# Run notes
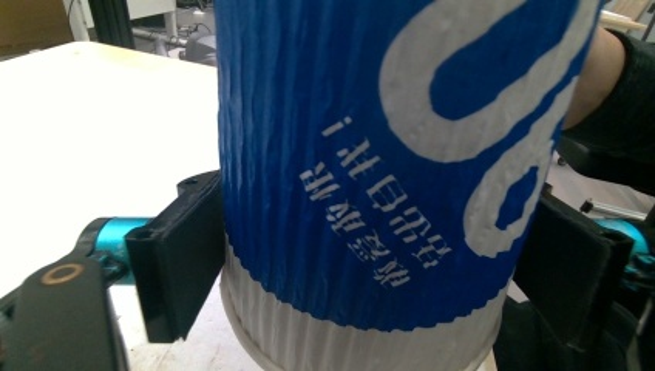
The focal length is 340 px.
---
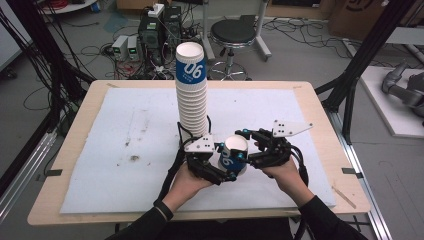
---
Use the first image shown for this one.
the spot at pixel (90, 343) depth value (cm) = 4.5
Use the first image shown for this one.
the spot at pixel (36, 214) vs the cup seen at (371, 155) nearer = cup seen at (371, 155)
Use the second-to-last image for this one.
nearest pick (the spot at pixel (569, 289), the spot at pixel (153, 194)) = spot at pixel (569, 289)
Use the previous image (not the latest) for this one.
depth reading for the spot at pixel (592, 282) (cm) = 6.5
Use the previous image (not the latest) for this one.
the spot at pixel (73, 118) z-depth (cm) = 32.8
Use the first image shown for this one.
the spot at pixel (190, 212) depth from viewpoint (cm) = 7.3
